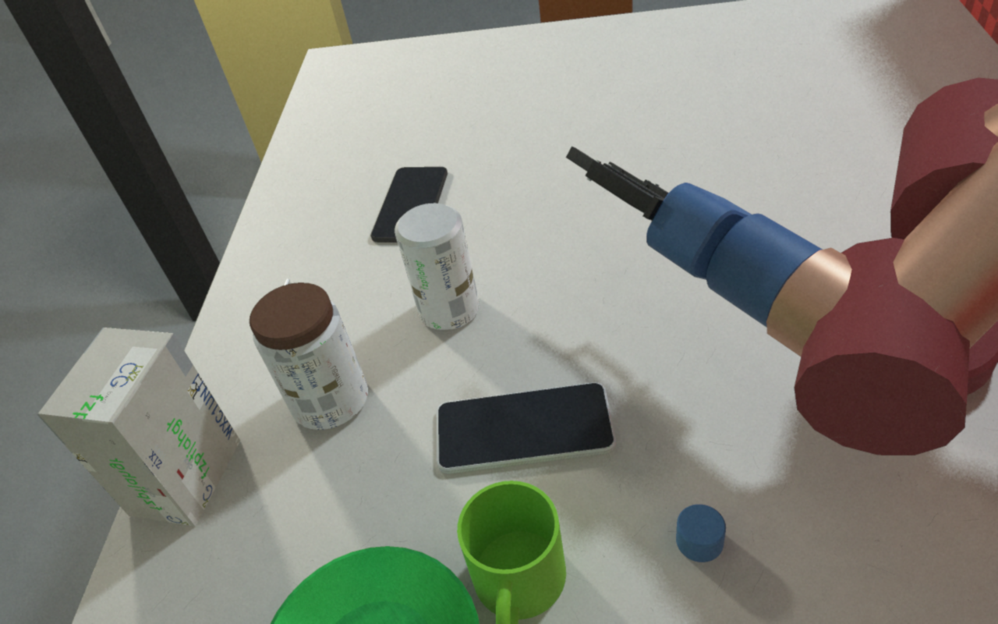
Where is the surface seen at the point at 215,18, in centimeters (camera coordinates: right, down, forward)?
(-75.4, -78.0, 208.9)

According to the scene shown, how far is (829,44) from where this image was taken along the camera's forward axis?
1.12 metres

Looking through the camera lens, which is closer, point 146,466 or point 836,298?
point 836,298

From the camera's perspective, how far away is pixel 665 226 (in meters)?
0.62

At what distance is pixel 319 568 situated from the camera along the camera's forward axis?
62.4 cm

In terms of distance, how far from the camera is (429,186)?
99.2cm

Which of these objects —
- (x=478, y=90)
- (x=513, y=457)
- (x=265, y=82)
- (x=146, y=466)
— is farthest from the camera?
(x=265, y=82)

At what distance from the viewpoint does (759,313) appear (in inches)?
23.21

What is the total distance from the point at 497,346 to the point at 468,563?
27.5cm

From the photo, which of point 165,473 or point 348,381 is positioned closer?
point 165,473

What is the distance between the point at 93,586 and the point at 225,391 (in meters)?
0.21

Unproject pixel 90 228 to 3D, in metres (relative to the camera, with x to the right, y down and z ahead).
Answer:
(-1.330, -0.273, 2.556)

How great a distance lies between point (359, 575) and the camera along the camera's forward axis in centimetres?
62.6

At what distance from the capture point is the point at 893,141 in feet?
3.11

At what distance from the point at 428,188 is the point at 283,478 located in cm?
42.5

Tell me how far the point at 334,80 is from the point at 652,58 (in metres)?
0.49

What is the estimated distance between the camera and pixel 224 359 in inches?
32.95
